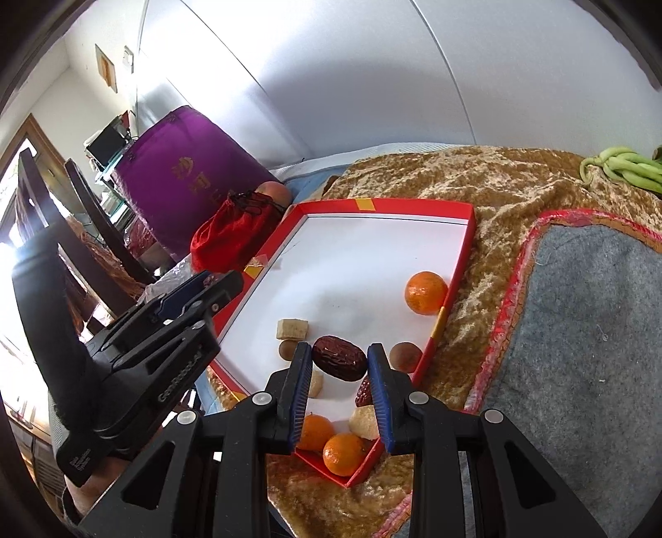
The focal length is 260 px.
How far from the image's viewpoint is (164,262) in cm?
65.7

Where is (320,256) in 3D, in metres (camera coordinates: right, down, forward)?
(-0.020, -0.036, 0.317)

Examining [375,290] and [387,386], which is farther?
[375,290]

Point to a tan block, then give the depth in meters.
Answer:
[293,329], 0.238 meters

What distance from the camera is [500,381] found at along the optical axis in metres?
0.14

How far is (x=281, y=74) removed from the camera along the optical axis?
36.4cm

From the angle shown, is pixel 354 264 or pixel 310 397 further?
pixel 354 264

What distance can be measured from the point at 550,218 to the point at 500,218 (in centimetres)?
5.4

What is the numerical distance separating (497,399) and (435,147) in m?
0.35

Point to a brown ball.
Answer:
(289, 351)

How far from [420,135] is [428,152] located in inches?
2.08

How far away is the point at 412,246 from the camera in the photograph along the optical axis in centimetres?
25.1

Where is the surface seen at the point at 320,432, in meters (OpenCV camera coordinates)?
(-0.012, 0.109, 0.166)

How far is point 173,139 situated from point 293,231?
302 mm

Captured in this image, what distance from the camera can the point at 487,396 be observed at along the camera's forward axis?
0.14 m

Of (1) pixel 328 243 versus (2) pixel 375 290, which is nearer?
(2) pixel 375 290

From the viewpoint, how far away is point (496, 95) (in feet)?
0.68

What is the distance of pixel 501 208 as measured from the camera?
0.694 ft

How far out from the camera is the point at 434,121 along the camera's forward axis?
30.9 cm
